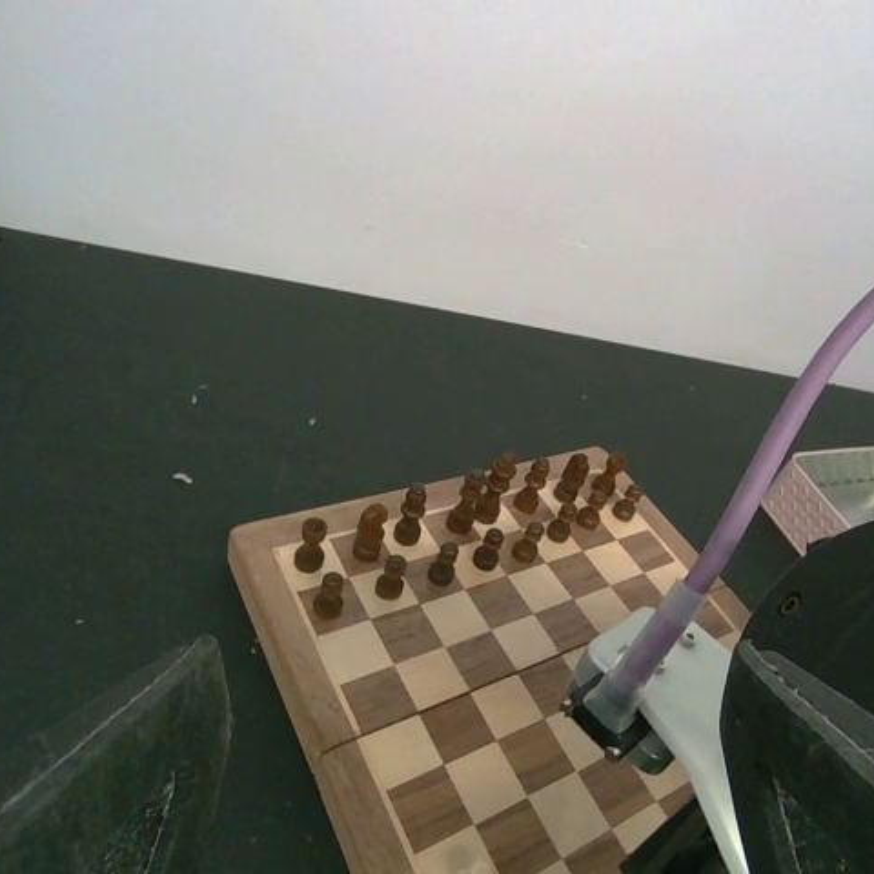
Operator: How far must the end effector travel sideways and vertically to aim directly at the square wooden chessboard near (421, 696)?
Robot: Correction is 31 mm left and 202 mm down.
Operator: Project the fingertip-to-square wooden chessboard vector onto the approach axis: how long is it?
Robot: The square wooden chessboard: 199 mm.
